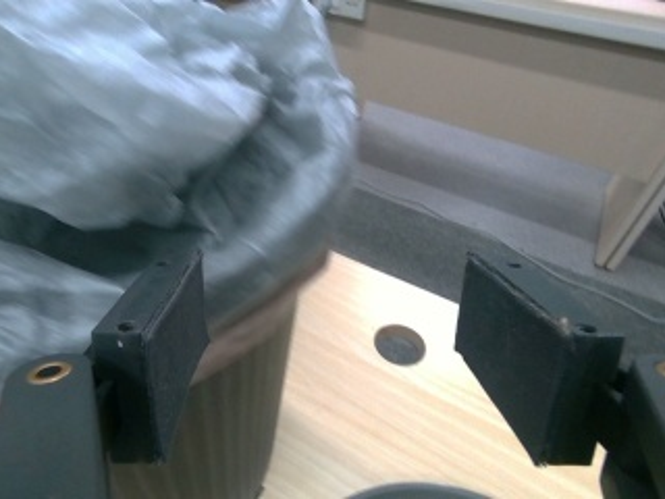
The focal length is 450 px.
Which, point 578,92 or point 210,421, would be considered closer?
point 210,421

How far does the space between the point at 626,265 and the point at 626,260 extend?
0.028 m

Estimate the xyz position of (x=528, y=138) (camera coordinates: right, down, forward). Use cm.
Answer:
(62.1, -35.5, 150.3)

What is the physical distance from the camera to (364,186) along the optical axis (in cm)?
183.4

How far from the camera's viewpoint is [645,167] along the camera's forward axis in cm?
140.7

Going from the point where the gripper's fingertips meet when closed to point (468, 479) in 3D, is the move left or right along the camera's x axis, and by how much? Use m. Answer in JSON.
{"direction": "right", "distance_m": 0.105}

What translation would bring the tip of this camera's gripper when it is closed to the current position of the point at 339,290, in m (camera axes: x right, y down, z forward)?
(0.008, 0.037, 0.378)

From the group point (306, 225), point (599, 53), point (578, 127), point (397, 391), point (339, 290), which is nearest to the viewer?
point (306, 225)

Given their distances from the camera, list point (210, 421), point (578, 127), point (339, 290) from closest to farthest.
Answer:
point (210, 421) < point (339, 290) < point (578, 127)

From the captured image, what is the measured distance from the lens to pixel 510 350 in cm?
8.7

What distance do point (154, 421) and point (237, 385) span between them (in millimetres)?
115

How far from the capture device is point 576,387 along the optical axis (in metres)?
0.073

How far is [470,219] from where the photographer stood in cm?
174.4

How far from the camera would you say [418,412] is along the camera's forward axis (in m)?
0.392

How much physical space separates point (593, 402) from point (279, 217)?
0.096 m

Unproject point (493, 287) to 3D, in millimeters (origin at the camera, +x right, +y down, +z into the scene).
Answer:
(31, 8, 92)

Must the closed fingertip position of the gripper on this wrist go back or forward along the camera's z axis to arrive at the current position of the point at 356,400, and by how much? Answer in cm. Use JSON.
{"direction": "forward", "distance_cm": 28.0}

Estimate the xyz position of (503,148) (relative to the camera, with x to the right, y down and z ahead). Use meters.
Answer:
(0.802, -0.477, 2.217)

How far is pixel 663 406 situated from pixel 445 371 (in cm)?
38.4

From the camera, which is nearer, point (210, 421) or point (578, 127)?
point (210, 421)

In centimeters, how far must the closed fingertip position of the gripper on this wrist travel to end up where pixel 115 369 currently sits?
5.7

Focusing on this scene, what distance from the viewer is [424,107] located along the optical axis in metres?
1.599

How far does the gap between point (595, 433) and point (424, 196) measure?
70.59 inches

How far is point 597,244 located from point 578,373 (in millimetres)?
1873

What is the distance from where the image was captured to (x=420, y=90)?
157.2cm

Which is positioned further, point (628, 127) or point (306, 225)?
point (628, 127)

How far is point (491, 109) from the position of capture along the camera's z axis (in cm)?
150.1
